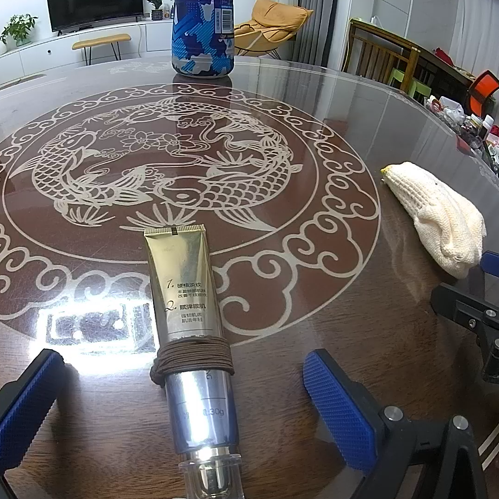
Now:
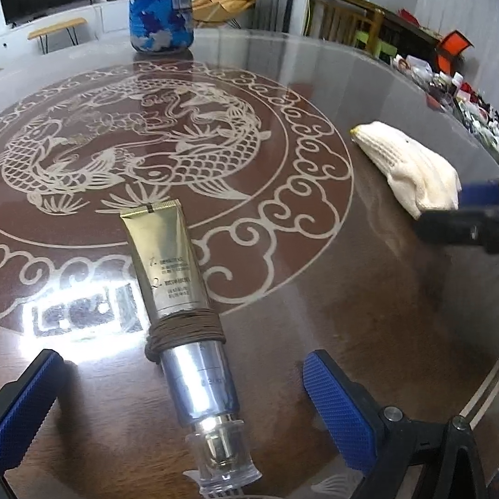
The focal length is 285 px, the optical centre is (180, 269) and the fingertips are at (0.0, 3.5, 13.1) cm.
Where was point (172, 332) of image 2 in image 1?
[180, 357]
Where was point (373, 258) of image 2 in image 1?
[393, 301]
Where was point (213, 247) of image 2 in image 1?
[233, 276]
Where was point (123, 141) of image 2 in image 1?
[155, 160]
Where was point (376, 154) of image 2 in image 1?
[405, 195]
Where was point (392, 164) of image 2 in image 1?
[419, 206]
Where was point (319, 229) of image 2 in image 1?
[341, 267]
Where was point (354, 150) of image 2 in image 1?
[383, 190]
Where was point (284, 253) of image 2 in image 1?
[304, 289]
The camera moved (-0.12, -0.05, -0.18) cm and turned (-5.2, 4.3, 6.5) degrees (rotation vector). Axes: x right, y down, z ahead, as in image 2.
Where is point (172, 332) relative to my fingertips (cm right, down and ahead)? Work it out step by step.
In image 1: (180, 357)
Lens distortion: small
Without the rotation = (180, 357) rotated by (5.2, -4.3, -6.5) degrees = (167, 330)
Parallax in x = 167 - 172 = -5 px, too small to triangulate
Estimated depth ~ 10.6 cm
Right of the camera = (x - centre x) * depth / focal length = (172 - 180) * 10.6 / 285 = -0.3 cm
Down from the camera = (y - centre y) * depth / focal length = (332 - 269) * 10.6 / 285 = 2.3 cm
Offset = (right, down, depth) - fingertips = (-0.3, 2.3, 10.6) - (0.0, 3.5, 13.1) = (-0.3, -1.2, -2.5) cm
Would closing now pinch that exact spot? maybe
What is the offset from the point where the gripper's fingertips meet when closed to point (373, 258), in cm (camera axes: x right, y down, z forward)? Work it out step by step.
In image 1: (393, 301)
Lens distortion: too large to triangulate
Estimated depth ~ 13.8 cm
Right of the camera ~ 11.2 cm
Down from the camera ~ -0.7 cm
Offset = (right, down, depth) - fingertips = (11.2, -0.7, 13.8) - (0.0, 3.5, 13.1) = (11.2, -4.2, 0.7) cm
Would closing now pinch that exact spot? no
